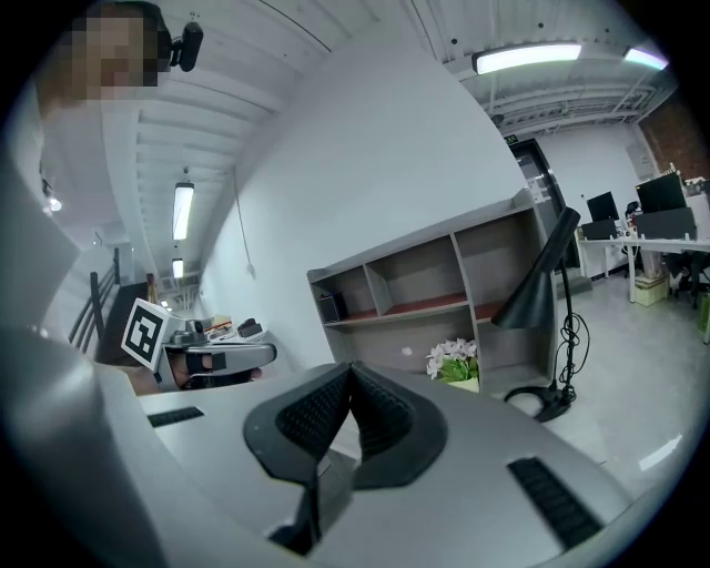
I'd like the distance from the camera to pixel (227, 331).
about 196cm
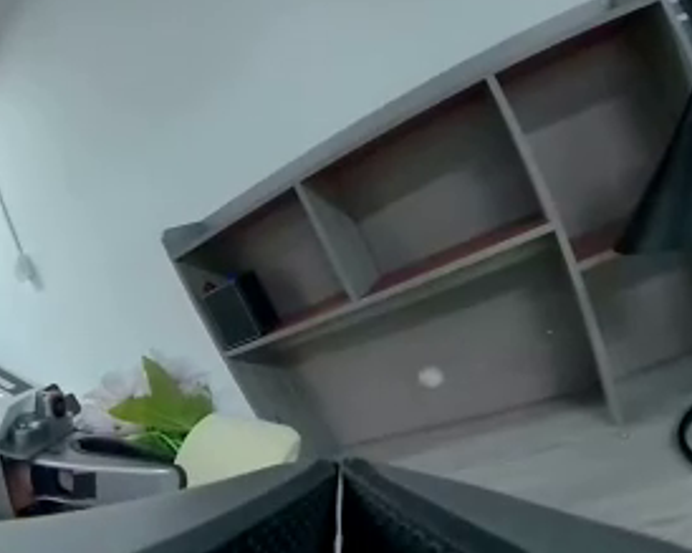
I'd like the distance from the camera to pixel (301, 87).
about 67cm
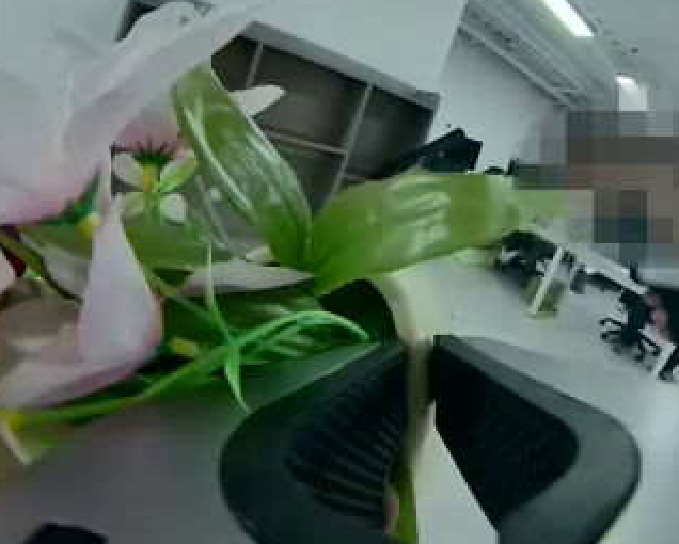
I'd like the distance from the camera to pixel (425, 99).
about 91cm
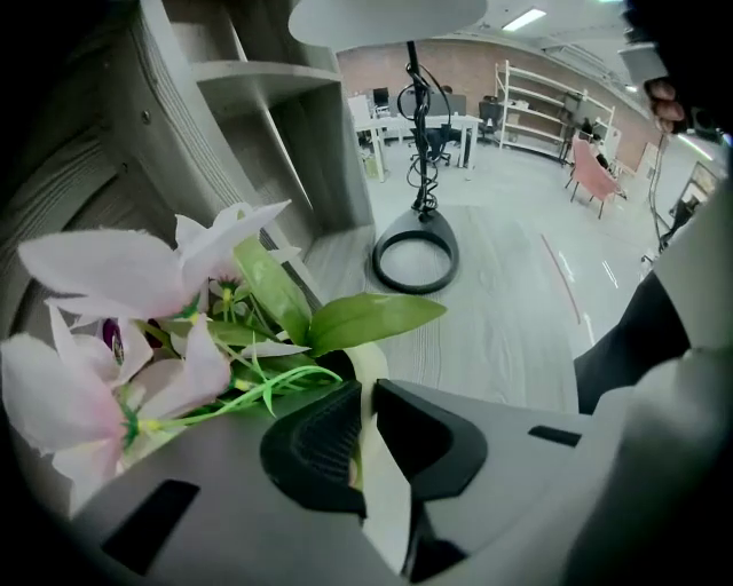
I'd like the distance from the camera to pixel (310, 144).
about 23cm
